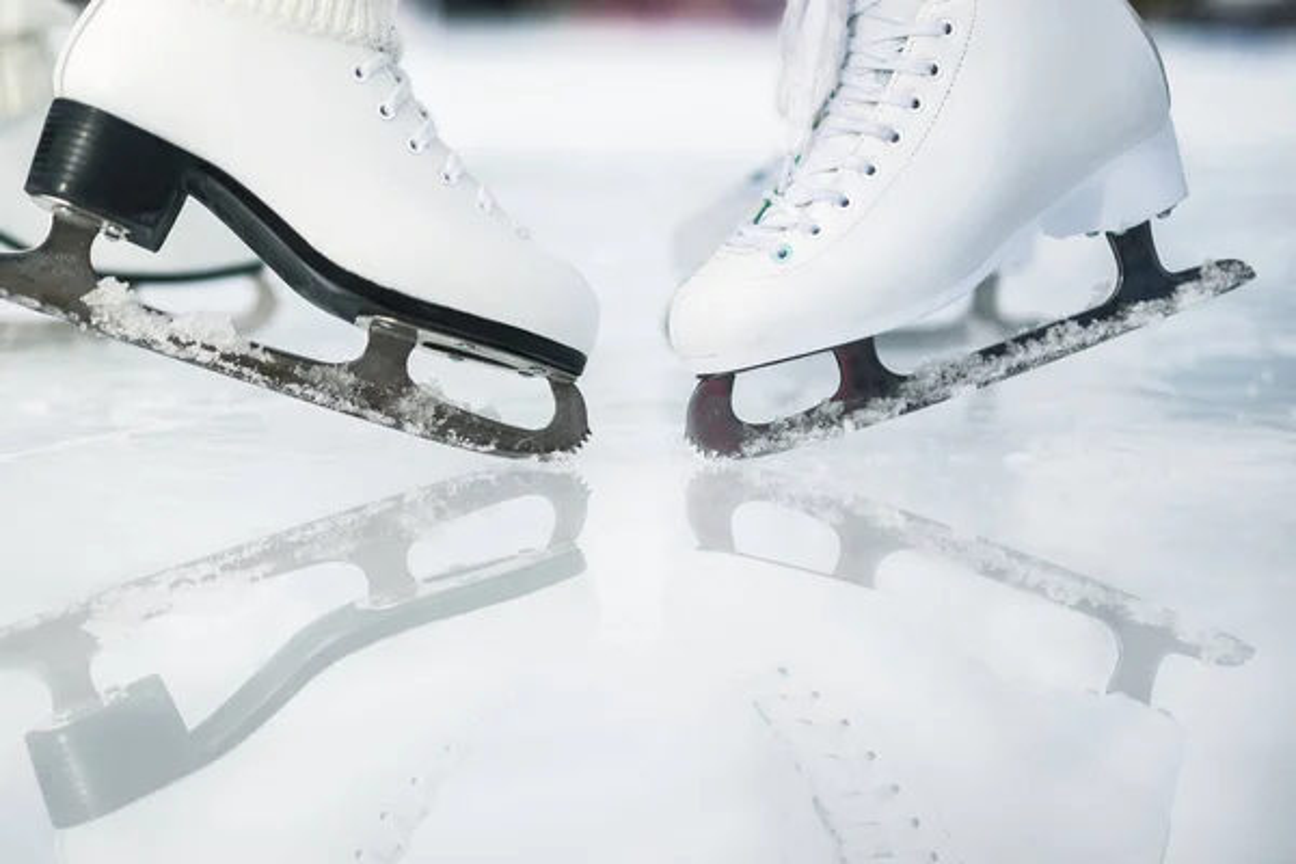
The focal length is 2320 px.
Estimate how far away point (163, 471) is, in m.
1.03
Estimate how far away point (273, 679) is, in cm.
80.7
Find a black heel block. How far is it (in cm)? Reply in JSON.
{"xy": [109, 171], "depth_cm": 96.1}
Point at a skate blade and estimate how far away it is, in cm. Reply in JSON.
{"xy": [966, 370], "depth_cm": 106.9}
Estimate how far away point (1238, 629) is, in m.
0.83
